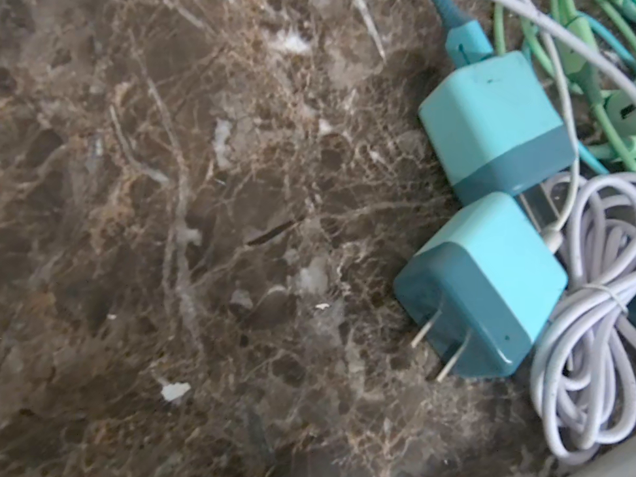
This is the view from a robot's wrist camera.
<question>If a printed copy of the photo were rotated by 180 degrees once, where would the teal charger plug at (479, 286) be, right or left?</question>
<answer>left</answer>
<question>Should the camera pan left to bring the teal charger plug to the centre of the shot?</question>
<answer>no</answer>
